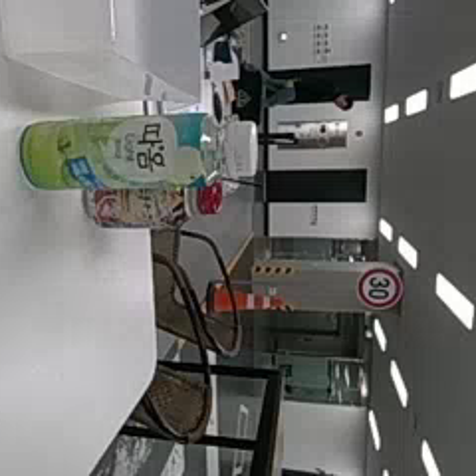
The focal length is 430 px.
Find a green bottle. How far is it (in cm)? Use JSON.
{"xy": [143, 151], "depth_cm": 31.3}
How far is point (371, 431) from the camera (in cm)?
1047.1
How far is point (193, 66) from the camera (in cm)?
54.4
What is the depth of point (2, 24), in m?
0.329
